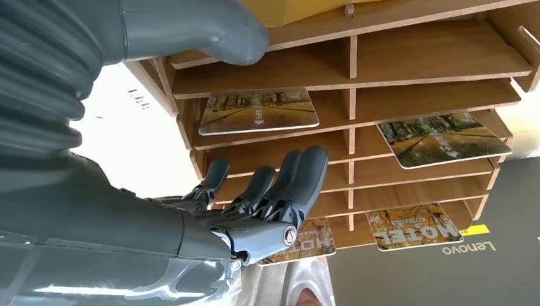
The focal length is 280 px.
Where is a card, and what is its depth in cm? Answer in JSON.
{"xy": [413, 226], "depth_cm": 18.9}
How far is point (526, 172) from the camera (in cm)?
39.8
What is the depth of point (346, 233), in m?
0.22
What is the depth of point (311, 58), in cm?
16.0
